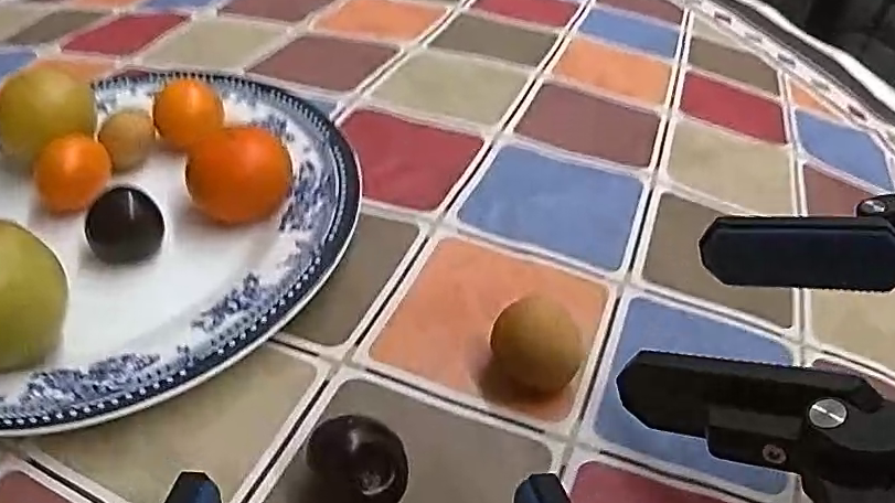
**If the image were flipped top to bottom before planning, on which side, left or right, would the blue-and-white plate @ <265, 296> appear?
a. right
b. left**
b

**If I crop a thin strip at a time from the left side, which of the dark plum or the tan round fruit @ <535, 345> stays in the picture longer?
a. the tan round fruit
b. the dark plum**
a

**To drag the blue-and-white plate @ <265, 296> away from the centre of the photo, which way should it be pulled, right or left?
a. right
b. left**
b

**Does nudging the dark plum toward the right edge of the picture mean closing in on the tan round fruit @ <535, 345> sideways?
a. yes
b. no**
a

